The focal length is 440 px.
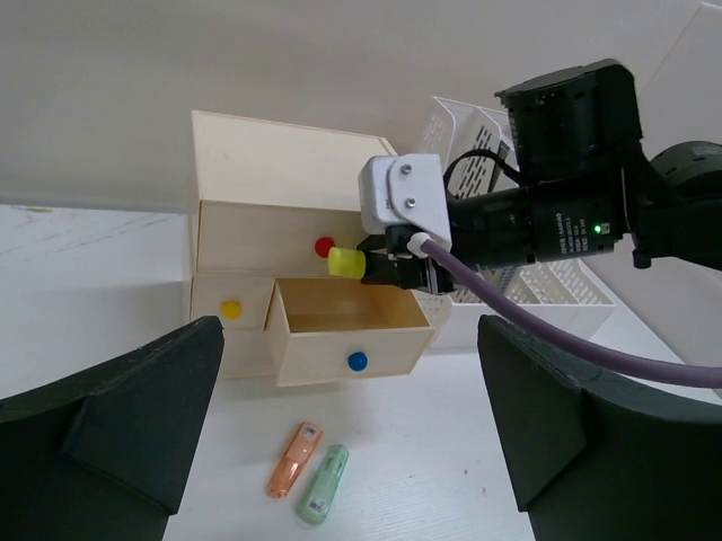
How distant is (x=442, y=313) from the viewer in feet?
2.004

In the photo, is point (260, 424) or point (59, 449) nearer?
point (59, 449)

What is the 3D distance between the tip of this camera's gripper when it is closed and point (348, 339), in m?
0.260

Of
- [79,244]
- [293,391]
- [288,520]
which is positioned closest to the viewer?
[288,520]

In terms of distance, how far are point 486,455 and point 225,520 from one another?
30.4cm

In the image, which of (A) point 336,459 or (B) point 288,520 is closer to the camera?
(B) point 288,520

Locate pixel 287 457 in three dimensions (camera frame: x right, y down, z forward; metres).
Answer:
(-0.078, 0.183, 0.445)

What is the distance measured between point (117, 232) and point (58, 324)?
7.17 inches

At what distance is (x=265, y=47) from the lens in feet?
2.013

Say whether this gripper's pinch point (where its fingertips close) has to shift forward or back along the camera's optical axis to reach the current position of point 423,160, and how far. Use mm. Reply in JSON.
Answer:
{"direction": "forward", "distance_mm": 99}

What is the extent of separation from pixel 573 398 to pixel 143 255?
639 mm

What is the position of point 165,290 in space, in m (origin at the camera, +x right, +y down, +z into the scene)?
(-0.262, 0.018, 0.578)

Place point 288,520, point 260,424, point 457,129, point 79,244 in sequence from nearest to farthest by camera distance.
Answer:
1. point 288,520
2. point 260,424
3. point 79,244
4. point 457,129

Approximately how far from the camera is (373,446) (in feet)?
1.625

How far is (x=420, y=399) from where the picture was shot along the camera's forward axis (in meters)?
0.566

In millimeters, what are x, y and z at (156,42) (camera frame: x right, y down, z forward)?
(-271, -305, 568)

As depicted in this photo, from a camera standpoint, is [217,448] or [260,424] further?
[260,424]

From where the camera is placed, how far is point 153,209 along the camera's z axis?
0.716m

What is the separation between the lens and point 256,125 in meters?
0.473

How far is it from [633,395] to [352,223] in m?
0.341

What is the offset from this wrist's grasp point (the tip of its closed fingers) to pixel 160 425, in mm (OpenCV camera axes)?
(-44, 20, -42)

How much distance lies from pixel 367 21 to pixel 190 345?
0.641 metres

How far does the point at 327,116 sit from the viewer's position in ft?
2.330

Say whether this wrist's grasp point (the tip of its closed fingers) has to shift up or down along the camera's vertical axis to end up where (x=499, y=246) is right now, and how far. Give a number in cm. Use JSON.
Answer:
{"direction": "up", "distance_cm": 3.7}

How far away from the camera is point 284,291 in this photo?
1.622 feet

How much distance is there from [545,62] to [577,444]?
2.773ft

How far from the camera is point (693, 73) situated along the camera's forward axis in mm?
797
